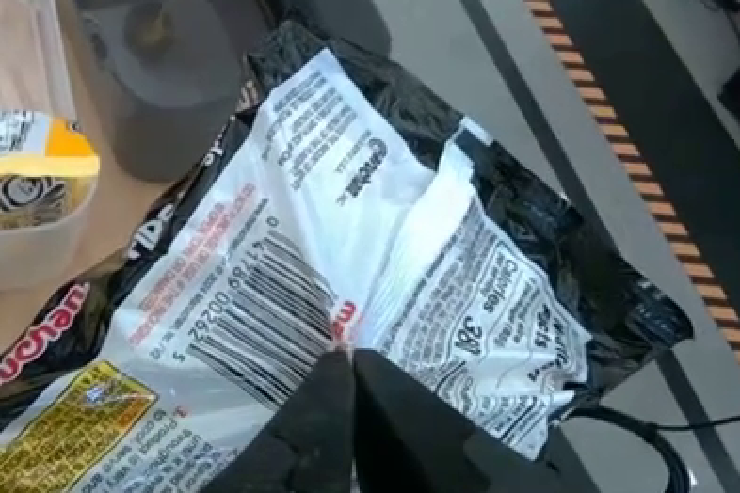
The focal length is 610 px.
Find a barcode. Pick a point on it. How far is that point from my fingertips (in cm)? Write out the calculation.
Where the fingertips would meet: at (342, 377), depth ≈ 10.9 cm
Barcode: at (264, 345), depth ≈ 11.4 cm
Ahead = object depth - fingertip depth = 11.4 - 10.9 = 0.5 cm
Right of the fingertips ≈ -1.4 cm
Down from the fingertips ≈ -0.5 cm
Distance = √(ahead² + right² + down²) = √(0.5² + (-1.4)² + (-0.5)²) = 1.6 cm
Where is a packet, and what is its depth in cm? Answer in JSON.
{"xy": [360, 230], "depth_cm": 12.4}
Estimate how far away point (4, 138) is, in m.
0.19
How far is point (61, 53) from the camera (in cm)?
32.1
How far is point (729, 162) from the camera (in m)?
1.78
